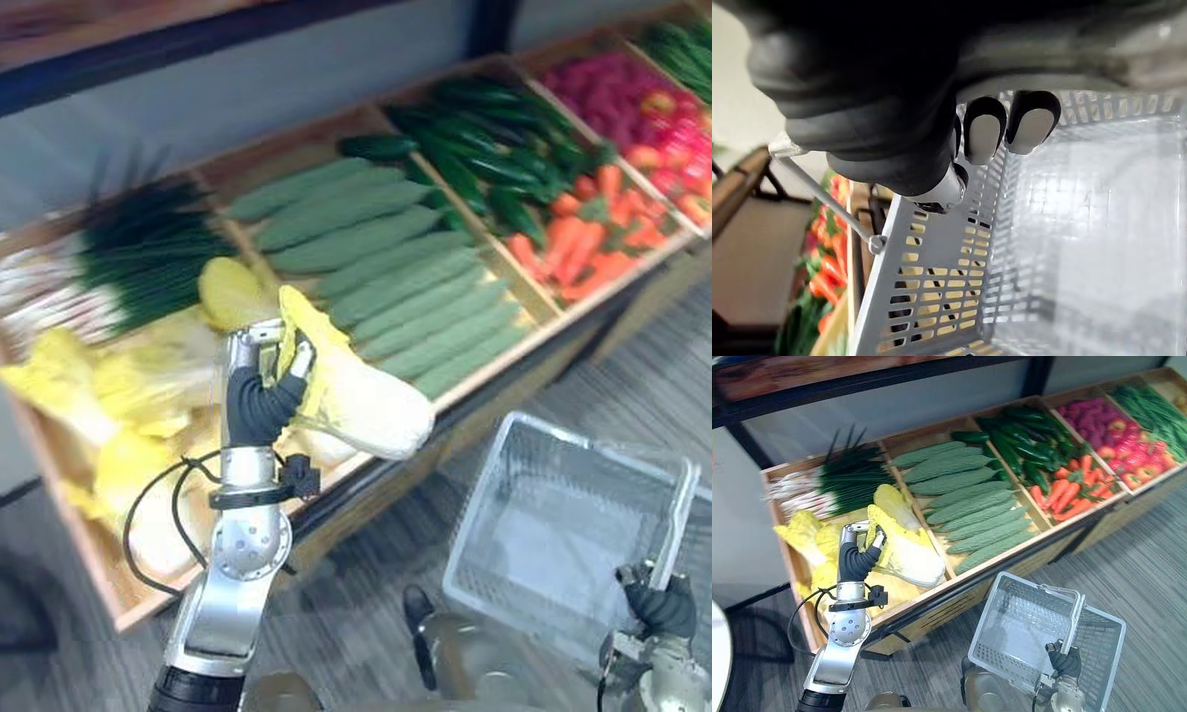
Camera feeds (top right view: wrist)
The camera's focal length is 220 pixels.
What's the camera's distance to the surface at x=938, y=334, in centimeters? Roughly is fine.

About 26 cm.

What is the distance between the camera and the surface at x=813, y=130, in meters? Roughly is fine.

Looks like 0.06 m.

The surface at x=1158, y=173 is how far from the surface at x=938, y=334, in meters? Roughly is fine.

I get 0.31 m.

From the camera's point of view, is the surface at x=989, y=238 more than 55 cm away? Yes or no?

no

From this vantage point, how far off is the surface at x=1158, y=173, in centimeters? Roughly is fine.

It's roughly 24 cm from the lens.

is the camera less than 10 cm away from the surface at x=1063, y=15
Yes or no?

yes

